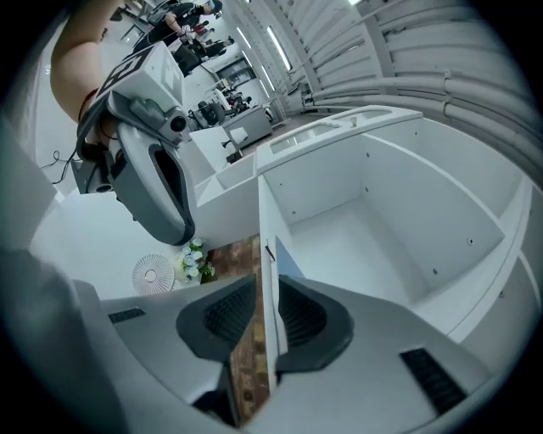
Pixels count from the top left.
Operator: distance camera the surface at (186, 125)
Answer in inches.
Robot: 4 in
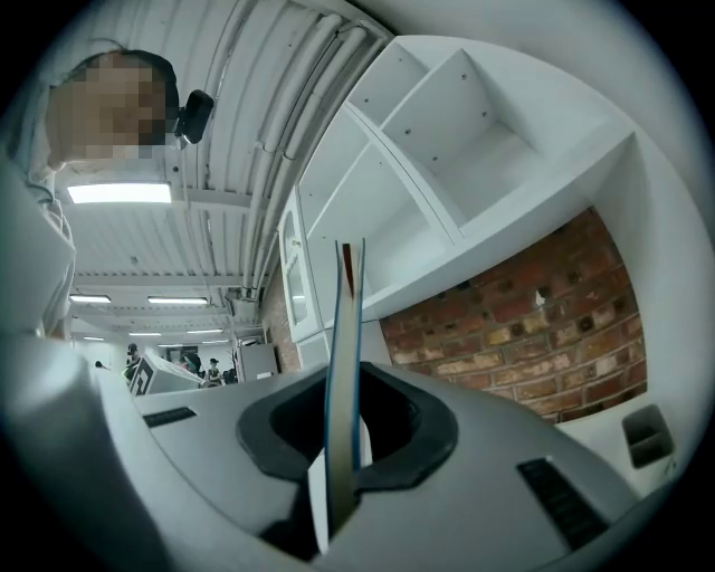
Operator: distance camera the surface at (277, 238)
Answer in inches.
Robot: 73 in
